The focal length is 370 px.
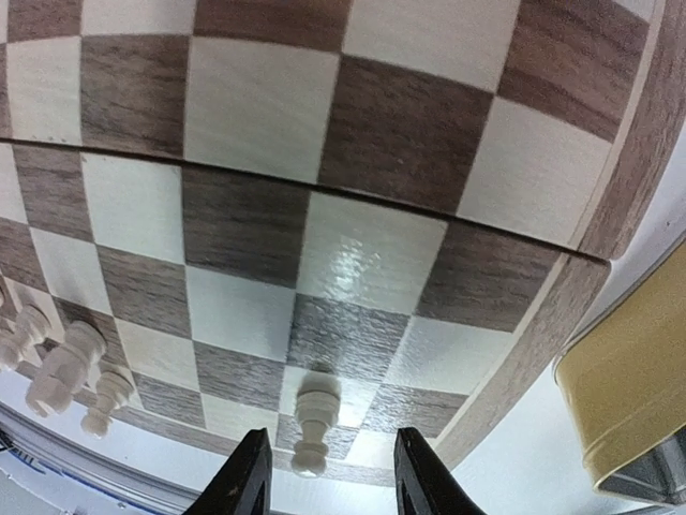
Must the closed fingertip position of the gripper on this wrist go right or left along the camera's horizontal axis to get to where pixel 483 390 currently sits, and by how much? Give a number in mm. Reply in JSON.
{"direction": "right", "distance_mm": 50}

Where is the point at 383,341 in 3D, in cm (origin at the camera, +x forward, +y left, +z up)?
(10.0, -1.3, -2.3)

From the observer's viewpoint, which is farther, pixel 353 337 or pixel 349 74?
pixel 353 337

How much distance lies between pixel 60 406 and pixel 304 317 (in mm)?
87

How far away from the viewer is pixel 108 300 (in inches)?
4.13

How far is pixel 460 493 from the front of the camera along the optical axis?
0.200 ft

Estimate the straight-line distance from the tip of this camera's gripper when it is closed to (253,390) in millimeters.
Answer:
39

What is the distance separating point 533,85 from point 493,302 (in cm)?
5.4

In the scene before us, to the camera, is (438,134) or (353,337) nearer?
(438,134)

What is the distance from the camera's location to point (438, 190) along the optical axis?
7.5 cm

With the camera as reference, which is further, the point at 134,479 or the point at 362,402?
the point at 134,479

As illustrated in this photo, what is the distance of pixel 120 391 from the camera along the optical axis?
4.95 inches

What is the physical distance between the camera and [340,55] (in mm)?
62

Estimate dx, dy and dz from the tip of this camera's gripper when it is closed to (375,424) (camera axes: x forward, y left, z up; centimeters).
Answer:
(3.2, -1.5, -0.9)

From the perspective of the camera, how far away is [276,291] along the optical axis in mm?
94

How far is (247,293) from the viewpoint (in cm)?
9.6

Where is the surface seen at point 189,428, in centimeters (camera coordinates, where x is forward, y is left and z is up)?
(14.5, 6.6, -7.7)

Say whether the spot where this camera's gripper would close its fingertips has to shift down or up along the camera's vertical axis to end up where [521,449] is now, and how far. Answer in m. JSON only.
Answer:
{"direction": "down", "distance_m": 0.059}

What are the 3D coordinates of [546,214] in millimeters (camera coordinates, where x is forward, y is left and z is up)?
(74, -48, 10)

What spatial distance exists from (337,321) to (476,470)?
0.566ft

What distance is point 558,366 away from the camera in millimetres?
133

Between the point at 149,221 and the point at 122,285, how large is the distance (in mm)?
29

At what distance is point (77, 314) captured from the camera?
0.367 ft

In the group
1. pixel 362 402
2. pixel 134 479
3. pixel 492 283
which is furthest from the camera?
pixel 134 479

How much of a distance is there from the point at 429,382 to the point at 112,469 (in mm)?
335

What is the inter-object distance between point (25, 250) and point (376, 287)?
12.0cm

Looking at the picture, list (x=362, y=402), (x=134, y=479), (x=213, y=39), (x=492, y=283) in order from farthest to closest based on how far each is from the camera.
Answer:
(x=134, y=479)
(x=362, y=402)
(x=492, y=283)
(x=213, y=39)
